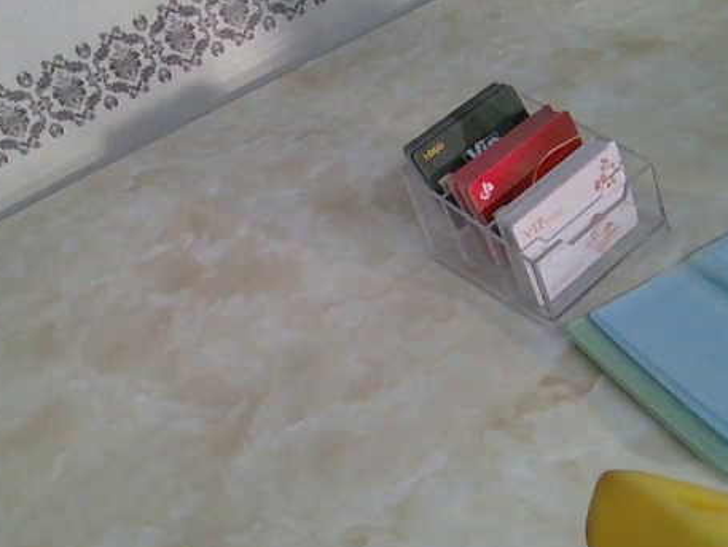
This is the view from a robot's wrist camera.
Input: Lateral offset direction of the cards located at x=518, y=166 relative to the TCP: left or right?
Output: right
